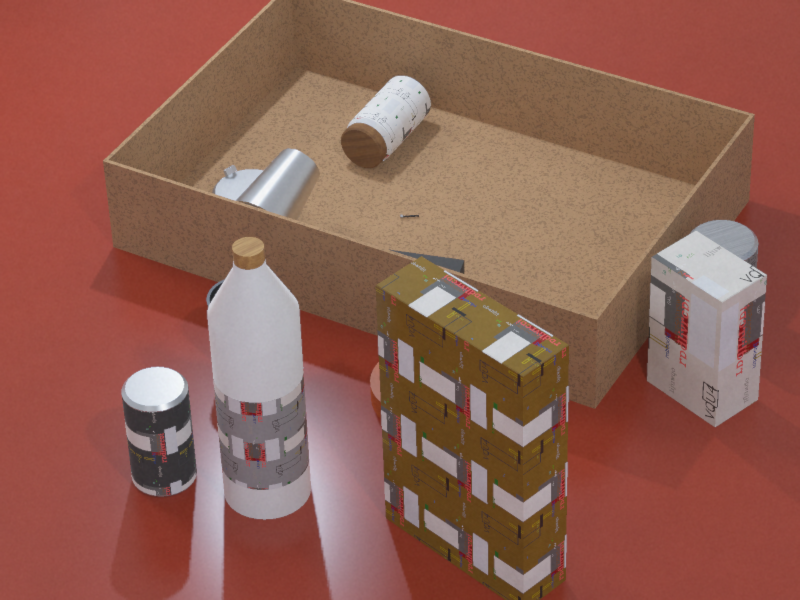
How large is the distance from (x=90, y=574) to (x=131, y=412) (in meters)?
0.163

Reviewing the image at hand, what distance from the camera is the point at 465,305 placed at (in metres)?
2.526

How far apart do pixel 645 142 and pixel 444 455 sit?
2.222ft

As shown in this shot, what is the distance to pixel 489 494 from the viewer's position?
2.581 metres

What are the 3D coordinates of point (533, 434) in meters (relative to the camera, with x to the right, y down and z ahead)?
(0.121, 0.122, 2.505)

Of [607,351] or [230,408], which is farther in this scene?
[607,351]

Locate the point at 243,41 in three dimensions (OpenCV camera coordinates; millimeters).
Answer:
(-183, -302, 3218)

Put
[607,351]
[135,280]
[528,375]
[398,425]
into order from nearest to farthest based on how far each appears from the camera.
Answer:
[528,375] → [398,425] → [607,351] → [135,280]

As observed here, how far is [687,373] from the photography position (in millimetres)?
2829

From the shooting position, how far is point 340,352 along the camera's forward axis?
9.655ft

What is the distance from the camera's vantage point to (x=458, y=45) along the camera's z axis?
320.6 centimetres

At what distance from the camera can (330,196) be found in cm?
315.2

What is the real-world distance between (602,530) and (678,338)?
226 mm

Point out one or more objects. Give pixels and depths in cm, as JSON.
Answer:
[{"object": "cup", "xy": [283, 184], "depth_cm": 302.9}, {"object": "can", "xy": [159, 431], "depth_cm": 271.6}]

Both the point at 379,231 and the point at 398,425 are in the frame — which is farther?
the point at 379,231

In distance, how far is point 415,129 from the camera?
3.249 m

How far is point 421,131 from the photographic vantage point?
3246mm

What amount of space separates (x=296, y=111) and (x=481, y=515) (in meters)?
0.825
